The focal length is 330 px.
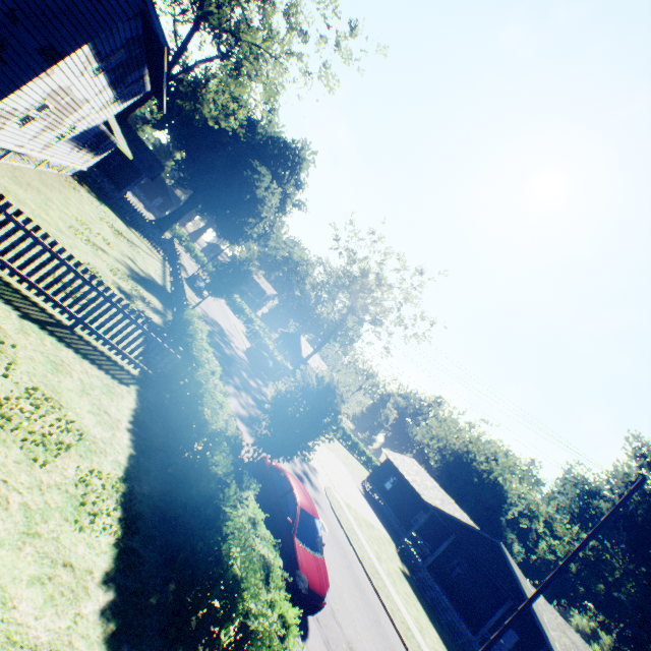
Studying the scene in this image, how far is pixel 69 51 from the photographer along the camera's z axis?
1053 centimetres

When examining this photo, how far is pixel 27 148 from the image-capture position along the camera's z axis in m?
15.0

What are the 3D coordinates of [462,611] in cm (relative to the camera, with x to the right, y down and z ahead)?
(1088, 2278, 2589)

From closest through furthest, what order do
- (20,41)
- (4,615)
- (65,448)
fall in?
(4,615) < (65,448) < (20,41)

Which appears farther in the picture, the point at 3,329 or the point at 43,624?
the point at 3,329

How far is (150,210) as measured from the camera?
69188 mm

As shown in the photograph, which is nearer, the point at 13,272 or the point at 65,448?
the point at 65,448

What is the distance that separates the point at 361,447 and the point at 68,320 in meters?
53.2

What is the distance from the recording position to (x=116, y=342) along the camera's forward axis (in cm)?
1045

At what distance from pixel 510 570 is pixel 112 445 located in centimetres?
2753

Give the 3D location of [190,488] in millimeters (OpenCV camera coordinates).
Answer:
(-2994, 3627, 7230)

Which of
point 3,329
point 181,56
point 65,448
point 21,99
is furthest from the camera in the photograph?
point 181,56

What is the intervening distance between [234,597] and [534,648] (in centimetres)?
3049

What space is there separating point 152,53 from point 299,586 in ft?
65.1

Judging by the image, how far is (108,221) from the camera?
25.2m

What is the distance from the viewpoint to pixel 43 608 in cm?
425

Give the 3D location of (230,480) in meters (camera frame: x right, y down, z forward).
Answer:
(-2.12, 3.45, 7.25)

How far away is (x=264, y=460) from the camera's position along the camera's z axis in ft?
39.7

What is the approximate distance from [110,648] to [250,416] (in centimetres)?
1470

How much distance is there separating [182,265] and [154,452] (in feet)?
132

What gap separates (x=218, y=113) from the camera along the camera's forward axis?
123 ft

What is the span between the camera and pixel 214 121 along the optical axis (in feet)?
123
